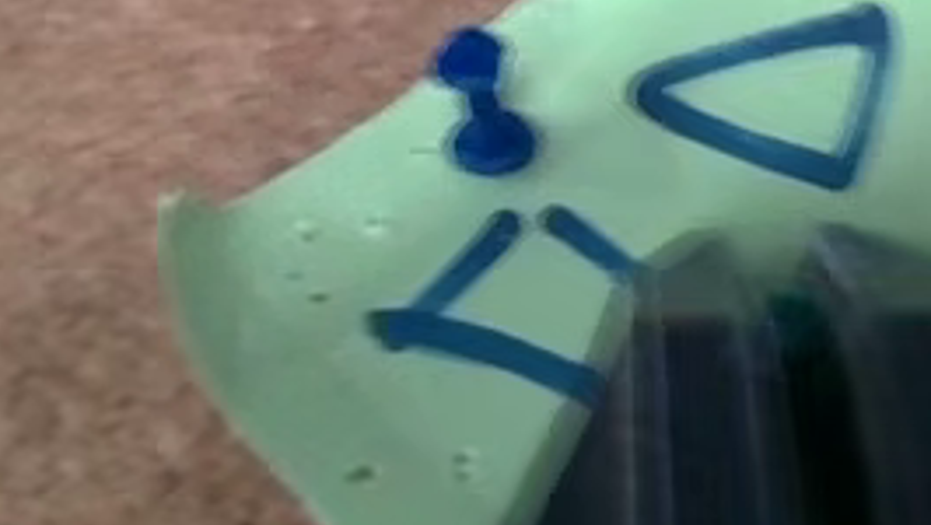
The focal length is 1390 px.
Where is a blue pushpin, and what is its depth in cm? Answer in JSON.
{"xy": [484, 103], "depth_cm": 10.9}
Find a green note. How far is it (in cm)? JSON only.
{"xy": [712, 194], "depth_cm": 11.0}
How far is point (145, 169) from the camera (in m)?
0.117
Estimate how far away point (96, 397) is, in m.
0.104
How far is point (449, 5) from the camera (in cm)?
12.5
